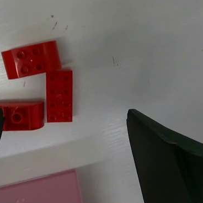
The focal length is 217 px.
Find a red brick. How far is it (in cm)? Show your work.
Pixel: (59, 95)
Edge pixels: (59, 69), (59, 122)
Apparent span = 122 - 69 = 53 px
Actual span ≈ 6.3 cm
Depth = focal length * actual span / apparent span = 217 * 6.3 / 53 = 25.8 cm
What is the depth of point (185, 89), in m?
0.290
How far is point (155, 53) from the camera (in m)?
0.278
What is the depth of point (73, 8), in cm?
25.9
